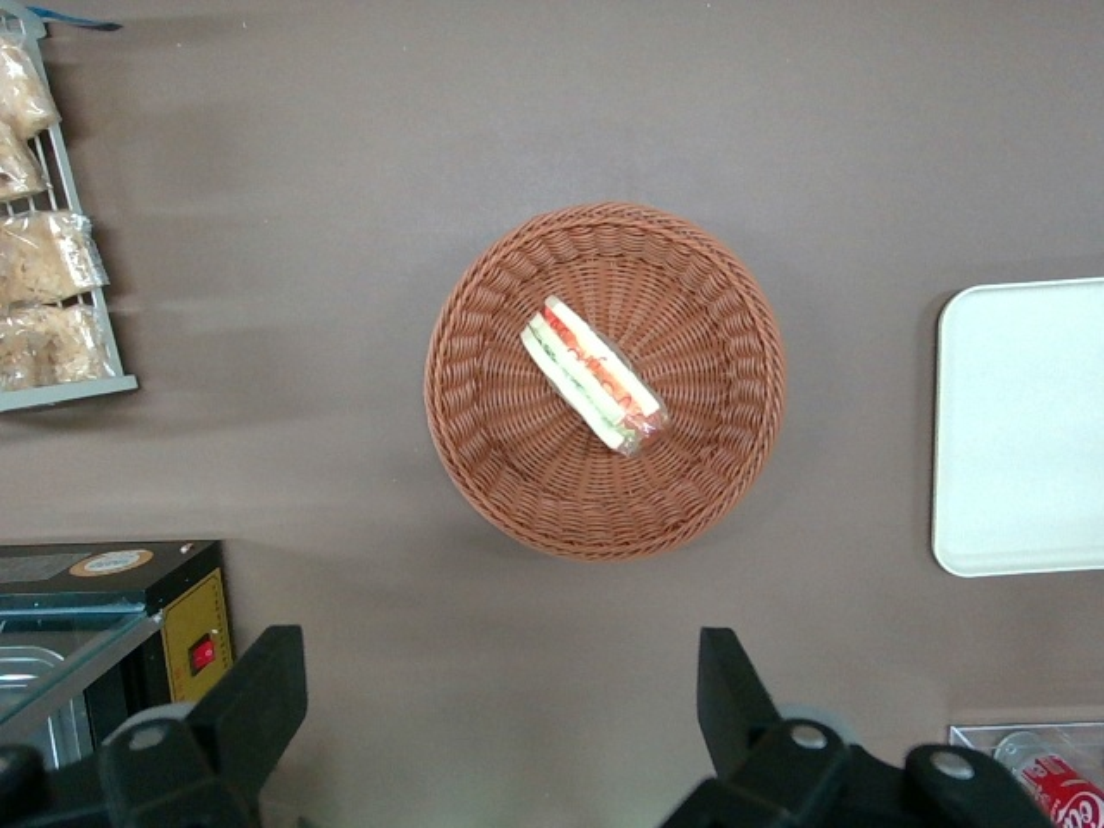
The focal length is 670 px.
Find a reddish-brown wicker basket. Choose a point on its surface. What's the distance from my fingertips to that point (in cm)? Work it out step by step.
Where the fingertips would meet: at (507, 637), depth ≈ 16.3 cm
Reddish-brown wicker basket: at (642, 275), depth ≈ 57.0 cm
Ahead = object depth - fingertip depth = 57.0 - 16.3 = 40.7 cm
Right of the fingertips ≈ 8.5 cm
Down from the fingertips ≈ -17.8 cm
Straight-line distance = sqrt(ahead^2 + right^2 + down^2) = sqrt(40.7^2 + 8.5^2 + (-17.8)^2) = 45.2 cm
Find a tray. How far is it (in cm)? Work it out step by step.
Location: (1022, 345)
Opposite edges: (1018, 285), (1018, 571)
Apparent size = 571 - 285 = 286 px
Real size ≈ 26.2 cm
Distance from the camera = focal length * real size / apparent size = 670 * 26.2 / 286 = 61.4 cm
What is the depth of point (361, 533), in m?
0.628
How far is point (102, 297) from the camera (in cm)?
58.3
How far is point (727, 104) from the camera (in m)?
0.558
